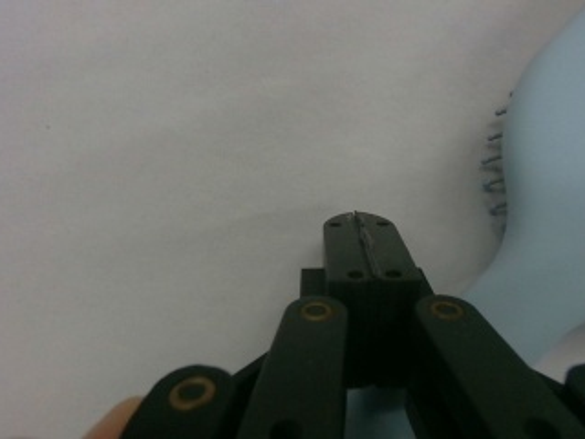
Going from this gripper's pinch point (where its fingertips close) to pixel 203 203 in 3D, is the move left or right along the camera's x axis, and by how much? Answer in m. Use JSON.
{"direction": "left", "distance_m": 0.044}

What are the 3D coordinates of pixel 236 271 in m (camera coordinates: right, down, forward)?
(-0.015, 0.015, 0.114)

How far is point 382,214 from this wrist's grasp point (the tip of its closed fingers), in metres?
0.012

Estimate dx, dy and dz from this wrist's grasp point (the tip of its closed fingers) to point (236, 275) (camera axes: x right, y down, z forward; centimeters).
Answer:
(-3.4, 0.8, 0.1)

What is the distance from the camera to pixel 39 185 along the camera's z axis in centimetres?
12.2

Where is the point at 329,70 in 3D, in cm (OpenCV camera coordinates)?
(1.2, -4.6, 12.2)

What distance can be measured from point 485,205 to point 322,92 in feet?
0.196

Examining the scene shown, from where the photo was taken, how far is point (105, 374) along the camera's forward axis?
0.364 feet

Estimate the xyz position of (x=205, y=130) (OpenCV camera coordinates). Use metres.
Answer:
(-0.026, -0.027, 0.122)

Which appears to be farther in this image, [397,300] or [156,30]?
[156,30]

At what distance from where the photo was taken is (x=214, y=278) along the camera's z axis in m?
0.114

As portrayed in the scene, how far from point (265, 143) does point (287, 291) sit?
0.044 m

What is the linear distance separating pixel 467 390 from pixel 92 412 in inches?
3.97

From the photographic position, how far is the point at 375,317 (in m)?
0.076

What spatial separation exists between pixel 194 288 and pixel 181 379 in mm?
56

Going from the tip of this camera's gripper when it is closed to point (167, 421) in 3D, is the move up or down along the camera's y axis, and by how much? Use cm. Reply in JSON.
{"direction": "down", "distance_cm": 1.8}

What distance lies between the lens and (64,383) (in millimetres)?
111

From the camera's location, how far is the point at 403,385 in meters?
0.078

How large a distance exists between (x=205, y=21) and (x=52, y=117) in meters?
0.055

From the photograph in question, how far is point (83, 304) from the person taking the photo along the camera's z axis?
0.115 m

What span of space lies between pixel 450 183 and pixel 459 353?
0.068 meters

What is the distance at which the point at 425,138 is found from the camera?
0.384 ft

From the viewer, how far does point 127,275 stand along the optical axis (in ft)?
0.379
